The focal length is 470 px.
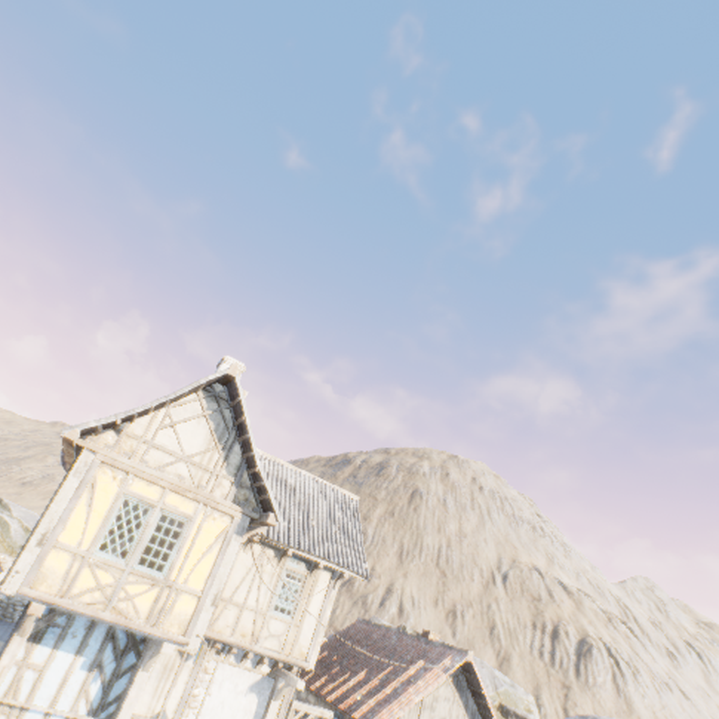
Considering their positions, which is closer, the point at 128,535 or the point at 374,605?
the point at 128,535

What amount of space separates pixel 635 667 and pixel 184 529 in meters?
68.6

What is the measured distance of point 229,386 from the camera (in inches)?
467

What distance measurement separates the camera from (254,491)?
1155 cm

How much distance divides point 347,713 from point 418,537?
208ft

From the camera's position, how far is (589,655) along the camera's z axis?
5503 centimetres

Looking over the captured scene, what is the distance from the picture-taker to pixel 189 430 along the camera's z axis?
11.3m

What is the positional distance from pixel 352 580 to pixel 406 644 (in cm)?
4743

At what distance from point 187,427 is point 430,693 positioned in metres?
12.9

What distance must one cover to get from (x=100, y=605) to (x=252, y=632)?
5.51 metres

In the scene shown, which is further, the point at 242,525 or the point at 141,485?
the point at 242,525

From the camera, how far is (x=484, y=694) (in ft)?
52.6

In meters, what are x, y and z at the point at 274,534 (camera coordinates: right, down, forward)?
(-2.66, 5.49, 14.28)

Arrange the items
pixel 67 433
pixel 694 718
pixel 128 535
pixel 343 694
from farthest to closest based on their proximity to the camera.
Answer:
1. pixel 694 718
2. pixel 343 694
3. pixel 128 535
4. pixel 67 433

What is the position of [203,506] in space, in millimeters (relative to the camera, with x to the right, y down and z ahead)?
(-3731, 3537, 10924)

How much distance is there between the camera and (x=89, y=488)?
9.86 meters

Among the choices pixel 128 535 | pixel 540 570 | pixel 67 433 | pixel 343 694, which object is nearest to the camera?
pixel 67 433

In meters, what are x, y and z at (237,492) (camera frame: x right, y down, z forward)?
(-3.03, 3.34, 11.39)

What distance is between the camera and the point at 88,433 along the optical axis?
10041mm

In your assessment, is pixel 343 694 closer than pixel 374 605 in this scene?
Yes

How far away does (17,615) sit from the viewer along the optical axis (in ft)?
81.6

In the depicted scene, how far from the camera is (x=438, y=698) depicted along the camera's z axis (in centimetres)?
1598

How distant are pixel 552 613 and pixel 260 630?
6407 centimetres
